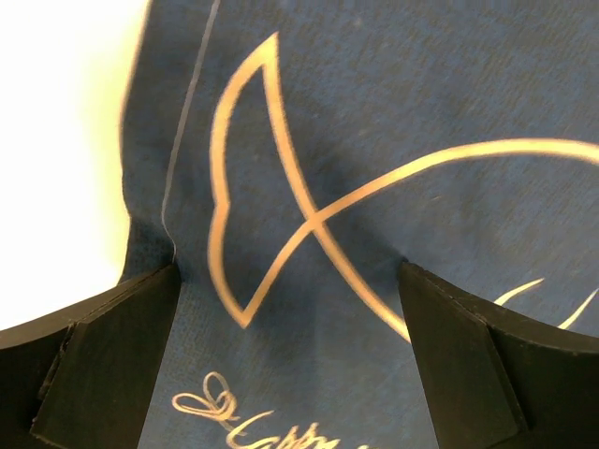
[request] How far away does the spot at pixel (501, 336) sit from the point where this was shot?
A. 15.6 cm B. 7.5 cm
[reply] B. 7.5 cm
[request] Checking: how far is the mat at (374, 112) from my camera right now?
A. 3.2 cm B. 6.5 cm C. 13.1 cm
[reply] C. 13.1 cm
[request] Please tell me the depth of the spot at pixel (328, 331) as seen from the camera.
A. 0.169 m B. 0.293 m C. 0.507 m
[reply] A. 0.169 m
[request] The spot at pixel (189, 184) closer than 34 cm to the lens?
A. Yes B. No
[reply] A. Yes
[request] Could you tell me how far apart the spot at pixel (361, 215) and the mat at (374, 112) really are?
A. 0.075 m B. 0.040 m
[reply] B. 0.040 m
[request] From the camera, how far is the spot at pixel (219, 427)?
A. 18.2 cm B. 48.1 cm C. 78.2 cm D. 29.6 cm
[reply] A. 18.2 cm
